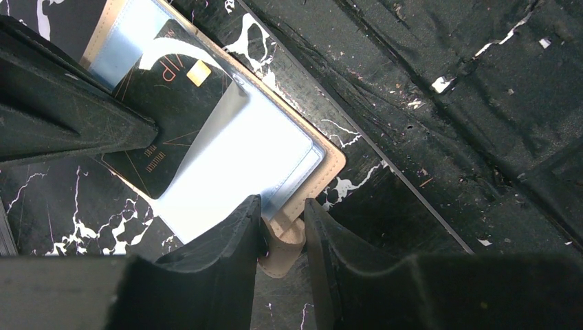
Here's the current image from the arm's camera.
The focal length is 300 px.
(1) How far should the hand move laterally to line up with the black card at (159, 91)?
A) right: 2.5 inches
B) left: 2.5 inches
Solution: B
